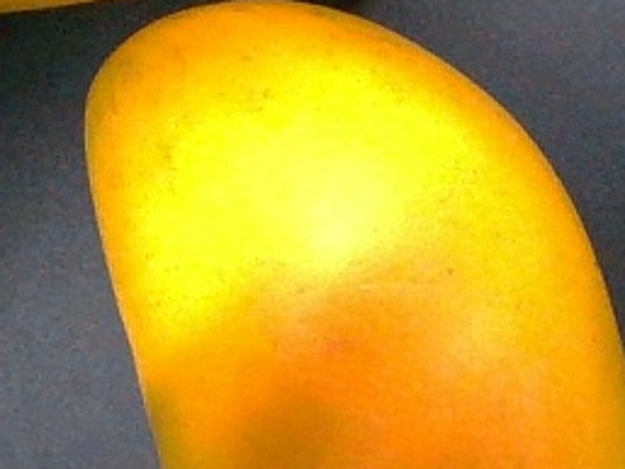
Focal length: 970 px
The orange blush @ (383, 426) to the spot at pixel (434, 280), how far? 0.6 in.
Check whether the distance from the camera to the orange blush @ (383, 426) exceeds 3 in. Yes.
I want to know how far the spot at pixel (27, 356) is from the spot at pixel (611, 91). 4.2 in.
